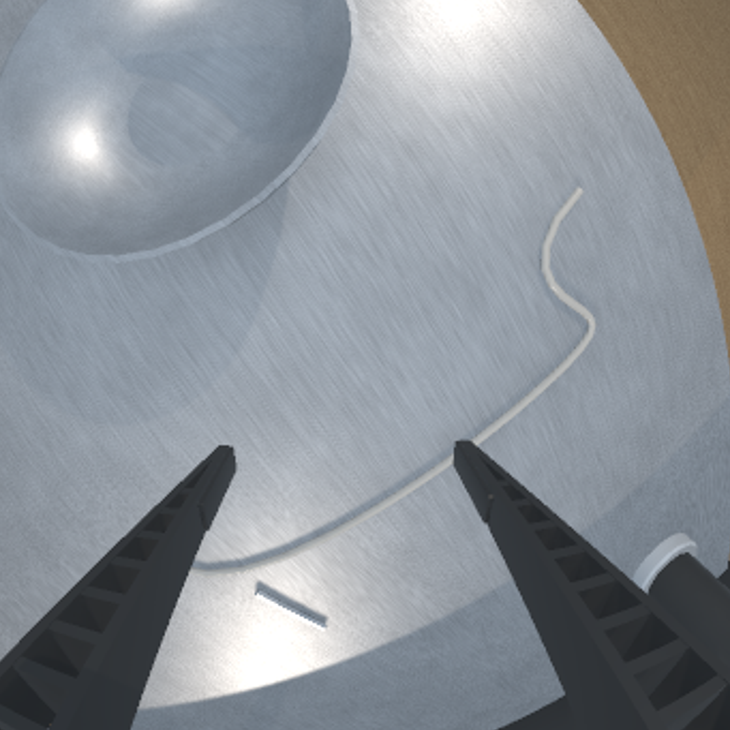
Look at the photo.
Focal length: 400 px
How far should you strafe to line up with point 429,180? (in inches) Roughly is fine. Right: 2 inches
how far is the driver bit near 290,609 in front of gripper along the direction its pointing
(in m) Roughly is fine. 0.09 metres
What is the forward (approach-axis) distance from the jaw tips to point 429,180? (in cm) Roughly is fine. 11 centimetres
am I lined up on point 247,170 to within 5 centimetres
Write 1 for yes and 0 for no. 0
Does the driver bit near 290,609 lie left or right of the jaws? Left
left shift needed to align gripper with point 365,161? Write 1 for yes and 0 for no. 0
